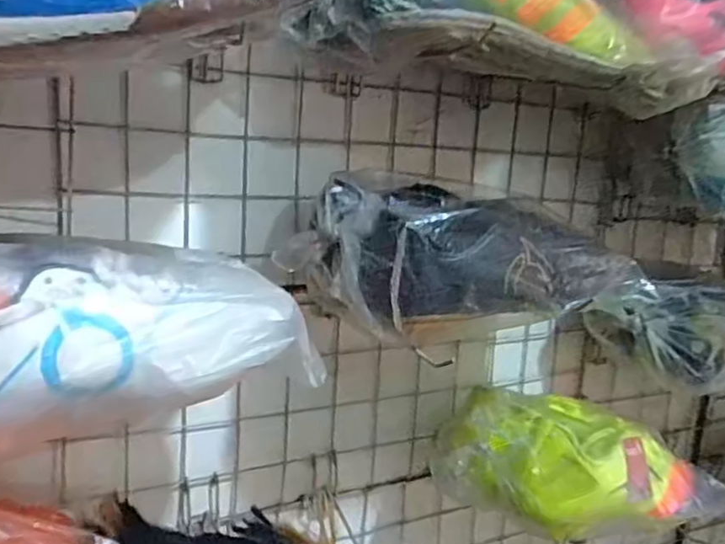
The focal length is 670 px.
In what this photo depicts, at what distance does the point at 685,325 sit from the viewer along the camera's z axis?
2.241ft

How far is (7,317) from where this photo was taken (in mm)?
330

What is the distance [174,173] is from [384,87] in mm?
210

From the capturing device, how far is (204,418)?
60.7 centimetres

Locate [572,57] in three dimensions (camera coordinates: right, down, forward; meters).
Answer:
(0.150, -0.153, 0.482)

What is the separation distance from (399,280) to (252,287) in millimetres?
109

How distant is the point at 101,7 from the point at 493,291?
333 mm

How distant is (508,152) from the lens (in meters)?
0.714

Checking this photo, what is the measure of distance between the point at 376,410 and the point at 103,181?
1.161 feet

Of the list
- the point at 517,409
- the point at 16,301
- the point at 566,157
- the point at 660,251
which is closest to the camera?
the point at 16,301

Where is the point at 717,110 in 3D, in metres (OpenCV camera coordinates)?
(0.321, -0.146, 0.614)

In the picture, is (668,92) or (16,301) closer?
(16,301)

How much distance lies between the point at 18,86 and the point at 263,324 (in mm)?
263

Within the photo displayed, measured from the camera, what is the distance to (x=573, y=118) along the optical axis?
74.8cm

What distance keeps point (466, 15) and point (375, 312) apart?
0.212 metres

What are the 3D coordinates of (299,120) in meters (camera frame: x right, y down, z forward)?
(-0.057, -0.135, 0.596)

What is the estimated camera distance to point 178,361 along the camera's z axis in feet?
1.227

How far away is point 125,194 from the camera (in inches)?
21.08

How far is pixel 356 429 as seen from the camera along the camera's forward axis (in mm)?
694

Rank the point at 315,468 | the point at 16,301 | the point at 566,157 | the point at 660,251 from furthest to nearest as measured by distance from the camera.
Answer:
the point at 660,251, the point at 566,157, the point at 315,468, the point at 16,301

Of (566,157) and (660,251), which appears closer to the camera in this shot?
(566,157)

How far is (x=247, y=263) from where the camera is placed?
1.934ft

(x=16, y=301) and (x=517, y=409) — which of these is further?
(x=517, y=409)
